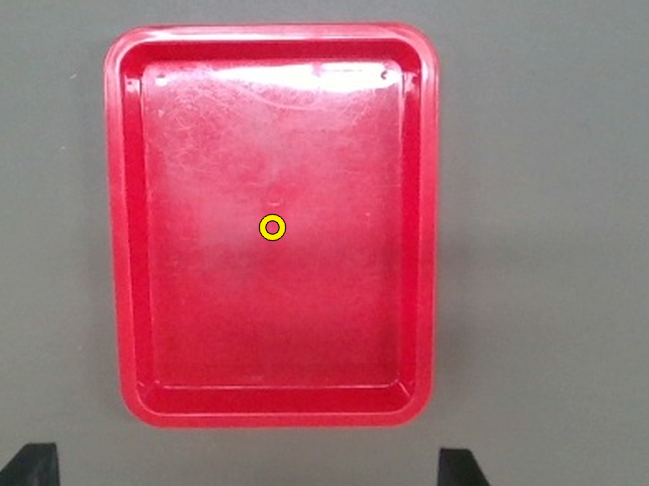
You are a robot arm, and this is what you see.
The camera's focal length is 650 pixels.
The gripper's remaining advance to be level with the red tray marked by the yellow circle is 39 centimetres.
